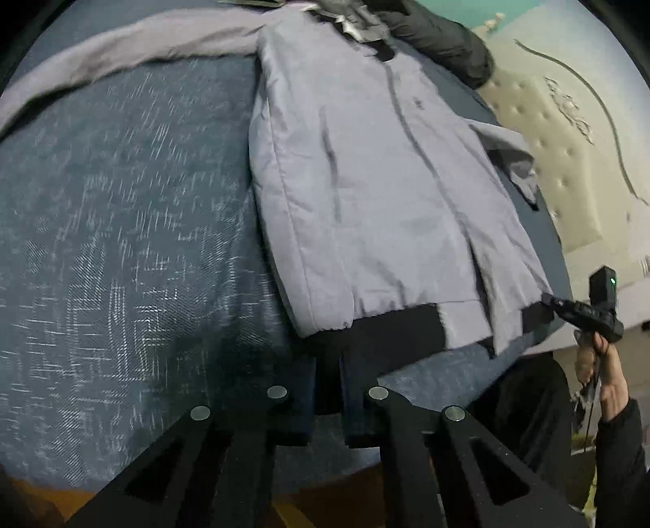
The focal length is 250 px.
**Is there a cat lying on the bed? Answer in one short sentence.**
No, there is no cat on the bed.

**From where this photo was taken, how far away is the surface at (185,87)?**
approximately 155 mm

**Seen from the camera, which is farther off, the surface at (284,257) or the light grey zip-front nylon jacket at (377,195)?**
the light grey zip-front nylon jacket at (377,195)

**Depth estimate for the surface at (427,229), please.**
approximately 211 mm

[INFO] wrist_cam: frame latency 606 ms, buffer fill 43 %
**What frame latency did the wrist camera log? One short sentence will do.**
The logged frame latency was 606 ms.

**Tell me which of the surface at (264,261) and the surface at (180,285) is more distant from the lens.**
the surface at (264,261)

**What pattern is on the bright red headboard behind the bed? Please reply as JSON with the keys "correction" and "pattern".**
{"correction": "The headboard is cream, not bright red.", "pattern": "button-tufted padding"}

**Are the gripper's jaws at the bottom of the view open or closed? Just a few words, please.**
Slightly open

